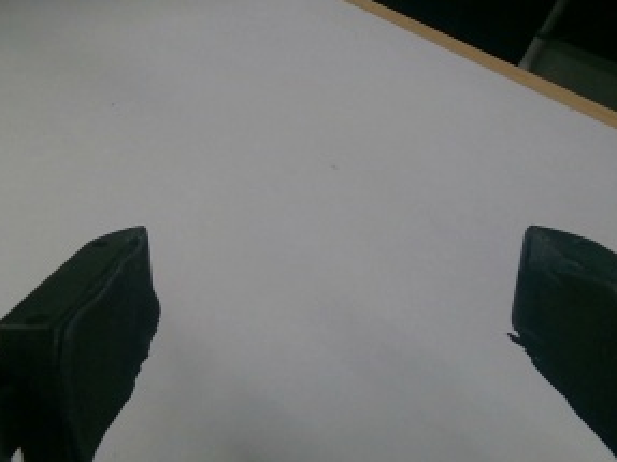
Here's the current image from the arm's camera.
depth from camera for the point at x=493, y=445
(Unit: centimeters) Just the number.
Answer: 15.8
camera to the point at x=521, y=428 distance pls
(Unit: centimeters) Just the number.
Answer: 16.5
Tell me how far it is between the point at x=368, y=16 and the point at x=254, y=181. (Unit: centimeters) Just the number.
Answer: 28.1
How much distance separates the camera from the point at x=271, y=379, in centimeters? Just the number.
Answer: 15.6
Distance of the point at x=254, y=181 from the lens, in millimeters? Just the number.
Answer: 225
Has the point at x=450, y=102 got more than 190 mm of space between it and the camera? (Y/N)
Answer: Y
